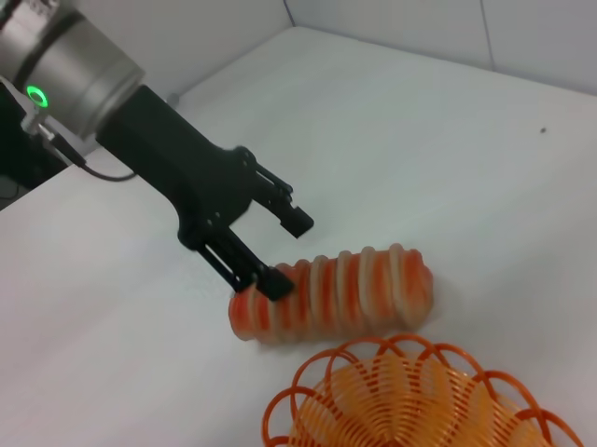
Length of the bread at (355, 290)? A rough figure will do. 14 cm.
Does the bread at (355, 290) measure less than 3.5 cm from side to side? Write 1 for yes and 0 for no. 0
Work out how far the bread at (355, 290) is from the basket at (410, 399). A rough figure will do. 7 cm.
